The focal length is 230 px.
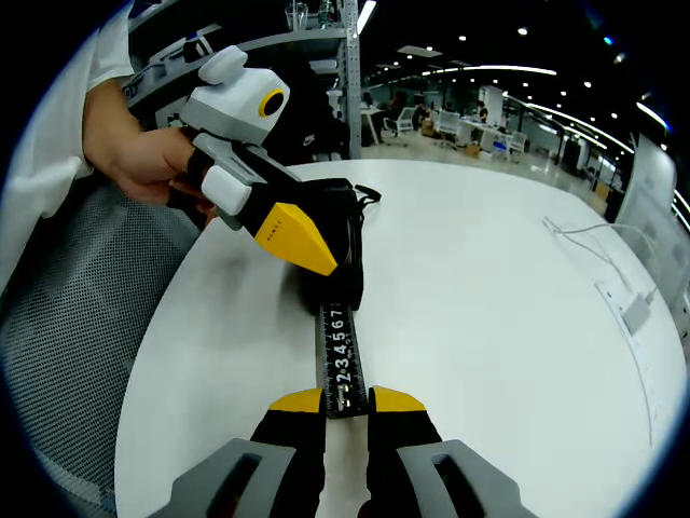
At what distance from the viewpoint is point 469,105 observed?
3.487m

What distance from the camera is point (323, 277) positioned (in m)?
0.161

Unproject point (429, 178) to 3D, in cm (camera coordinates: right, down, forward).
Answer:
(15.3, -17.8, 38.2)

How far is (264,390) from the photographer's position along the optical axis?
0.133 meters

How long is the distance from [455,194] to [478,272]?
18.5 cm

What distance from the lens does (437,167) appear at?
1.439ft

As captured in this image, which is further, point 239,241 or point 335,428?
point 239,241

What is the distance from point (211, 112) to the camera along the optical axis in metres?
0.097

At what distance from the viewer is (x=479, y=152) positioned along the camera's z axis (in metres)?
3.063

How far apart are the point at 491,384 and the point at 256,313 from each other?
0.194 metres

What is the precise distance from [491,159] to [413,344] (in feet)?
13.737

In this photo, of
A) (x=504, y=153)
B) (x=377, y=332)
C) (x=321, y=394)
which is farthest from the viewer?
(x=504, y=153)

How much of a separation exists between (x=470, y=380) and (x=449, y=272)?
10.7 centimetres

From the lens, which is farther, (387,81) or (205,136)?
(387,81)

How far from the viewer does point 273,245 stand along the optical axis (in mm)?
125

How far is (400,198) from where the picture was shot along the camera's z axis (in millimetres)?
318

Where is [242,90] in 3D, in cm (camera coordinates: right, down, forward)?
(-6.7, -11.6, 9.7)

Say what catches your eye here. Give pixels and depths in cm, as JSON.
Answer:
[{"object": "black tape measure case", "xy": [332, 221], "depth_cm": 14.6}]
